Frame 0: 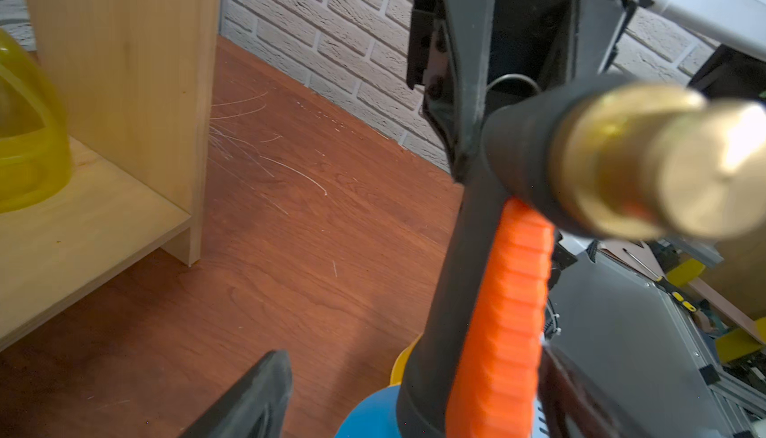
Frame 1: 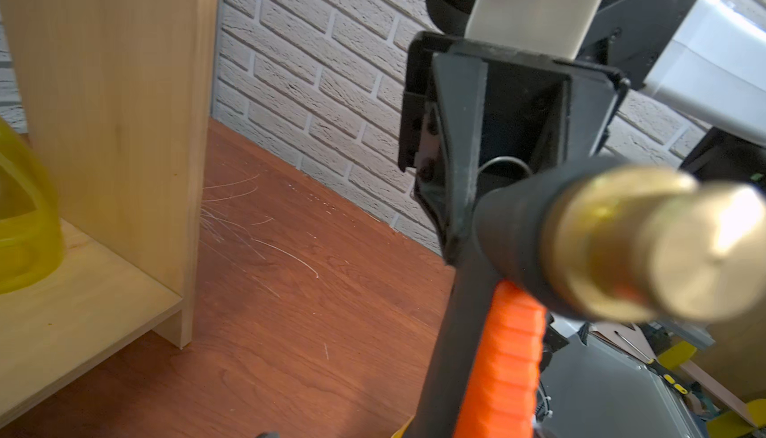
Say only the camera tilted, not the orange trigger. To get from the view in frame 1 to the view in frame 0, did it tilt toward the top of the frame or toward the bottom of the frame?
toward the bottom of the frame
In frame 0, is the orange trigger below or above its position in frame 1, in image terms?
above
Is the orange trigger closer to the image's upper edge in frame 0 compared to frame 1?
yes
